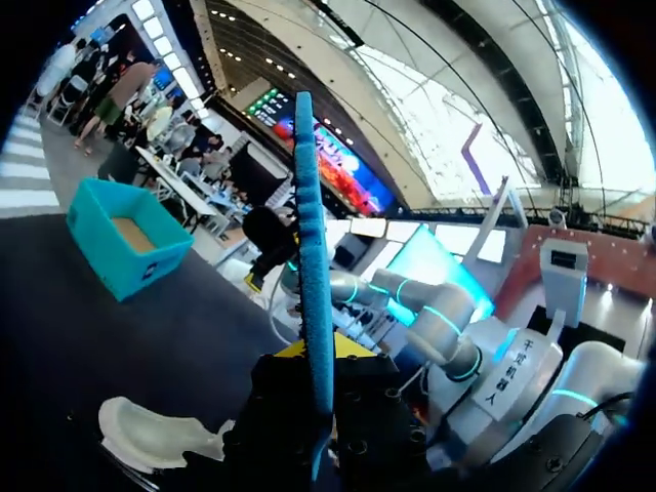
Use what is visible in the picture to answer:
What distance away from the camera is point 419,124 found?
14.821 feet

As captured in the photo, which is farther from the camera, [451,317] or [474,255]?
[474,255]

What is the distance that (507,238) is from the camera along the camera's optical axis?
2314 mm

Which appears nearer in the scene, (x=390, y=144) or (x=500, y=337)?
(x=500, y=337)

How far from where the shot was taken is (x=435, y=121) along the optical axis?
161.97 inches

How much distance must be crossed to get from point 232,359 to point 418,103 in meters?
5.895

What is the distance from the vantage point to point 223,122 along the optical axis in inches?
243.33

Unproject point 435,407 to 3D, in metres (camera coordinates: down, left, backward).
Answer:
(0.492, -0.344, -0.486)

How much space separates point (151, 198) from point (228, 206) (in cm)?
333.6

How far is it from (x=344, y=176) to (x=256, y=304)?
6.165 m

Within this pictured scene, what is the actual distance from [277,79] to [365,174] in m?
4.592

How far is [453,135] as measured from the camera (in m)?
3.984

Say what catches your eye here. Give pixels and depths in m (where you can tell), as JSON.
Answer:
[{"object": "thin blue foam insole", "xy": [311, 247], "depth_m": 0.059}, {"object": "white fabric sneaker", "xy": [154, 436]}, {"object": "teal cardboard shoebox", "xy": [122, 251]}]

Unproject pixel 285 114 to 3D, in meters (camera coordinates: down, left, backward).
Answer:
(-4.711, 1.387, -6.307)

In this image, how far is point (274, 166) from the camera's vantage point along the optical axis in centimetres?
682.9

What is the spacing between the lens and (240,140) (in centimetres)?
641.6

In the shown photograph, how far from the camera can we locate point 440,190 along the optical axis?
5.376 metres

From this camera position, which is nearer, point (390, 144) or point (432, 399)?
point (432, 399)
